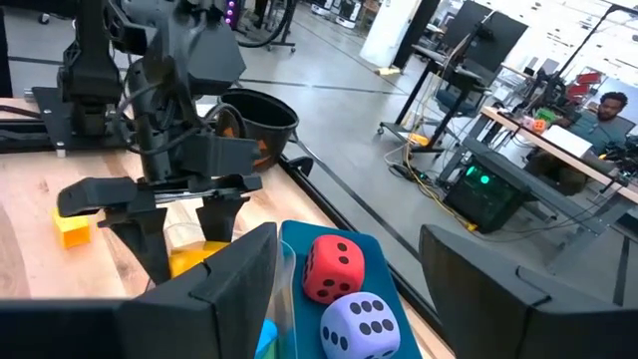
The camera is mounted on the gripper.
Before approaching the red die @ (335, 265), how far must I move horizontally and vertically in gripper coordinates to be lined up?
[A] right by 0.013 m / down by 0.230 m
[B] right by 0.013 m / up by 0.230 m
A
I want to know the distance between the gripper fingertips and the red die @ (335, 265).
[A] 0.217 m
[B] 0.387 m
B
